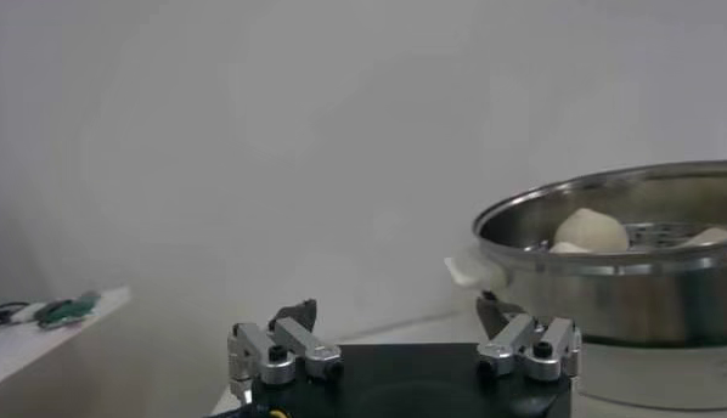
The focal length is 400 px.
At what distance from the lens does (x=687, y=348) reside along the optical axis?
10.34 inches

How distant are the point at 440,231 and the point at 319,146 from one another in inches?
10.07

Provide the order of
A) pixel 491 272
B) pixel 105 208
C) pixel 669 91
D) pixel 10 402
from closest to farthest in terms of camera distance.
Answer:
pixel 491 272, pixel 669 91, pixel 105 208, pixel 10 402

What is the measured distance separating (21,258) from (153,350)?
294 mm

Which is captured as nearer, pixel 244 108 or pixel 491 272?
pixel 491 272

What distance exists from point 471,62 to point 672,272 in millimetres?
480

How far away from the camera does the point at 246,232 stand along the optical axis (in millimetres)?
717

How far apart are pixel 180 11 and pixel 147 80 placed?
127mm

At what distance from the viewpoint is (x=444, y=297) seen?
0.717m

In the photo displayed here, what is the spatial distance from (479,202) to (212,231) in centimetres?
47.4

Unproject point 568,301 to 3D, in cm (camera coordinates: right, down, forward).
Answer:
(15.8, 7.2, 30.1)

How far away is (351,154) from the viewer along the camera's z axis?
0.681 meters

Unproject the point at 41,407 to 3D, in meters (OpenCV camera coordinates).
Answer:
(-0.634, 0.392, 0.799)

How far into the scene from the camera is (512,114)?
65.2 cm

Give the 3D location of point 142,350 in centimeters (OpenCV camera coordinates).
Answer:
(-42.2, 27.0, 76.9)

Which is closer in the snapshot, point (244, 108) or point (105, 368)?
point (244, 108)

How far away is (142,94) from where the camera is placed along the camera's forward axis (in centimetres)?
68.8

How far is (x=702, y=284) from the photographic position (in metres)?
0.249

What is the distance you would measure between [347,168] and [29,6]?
0.586 m

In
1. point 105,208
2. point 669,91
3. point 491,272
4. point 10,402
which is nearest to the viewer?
point 491,272

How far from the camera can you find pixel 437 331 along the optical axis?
670 millimetres

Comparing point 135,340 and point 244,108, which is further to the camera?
point 135,340

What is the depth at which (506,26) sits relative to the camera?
2.065 feet
